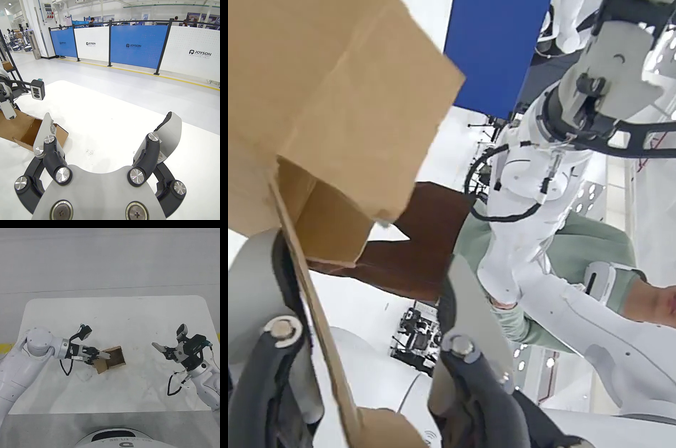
camera depth of pixel (656, 199) (mm) = 7378
pixel (664, 384) observed depth (mm) = 469
how much farther pixel (650, 207) is than pixel (582, 250) (mm) = 6239
d_depth(pixel (414, 390), pixel (649, 14)) (mm) = 103
true distance pixel (650, 207) to pixel (582, 250) (mm) = 7079
pixel (489, 79) distance from lens (mm) = 1139
